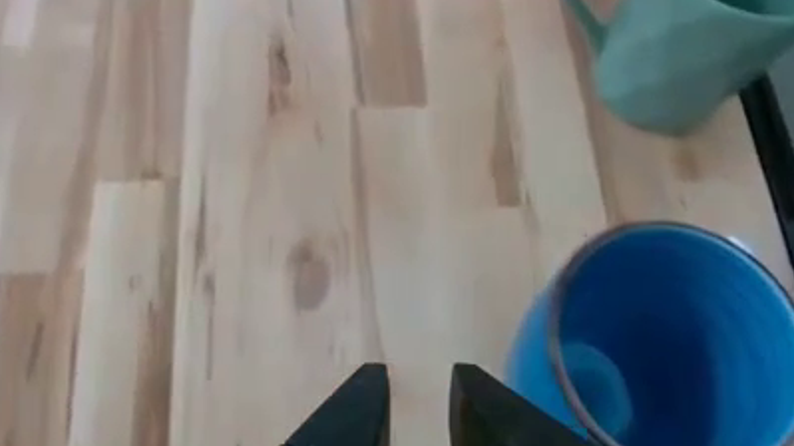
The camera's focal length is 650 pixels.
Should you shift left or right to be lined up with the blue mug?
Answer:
right
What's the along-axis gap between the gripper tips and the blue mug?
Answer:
14.1 centimetres
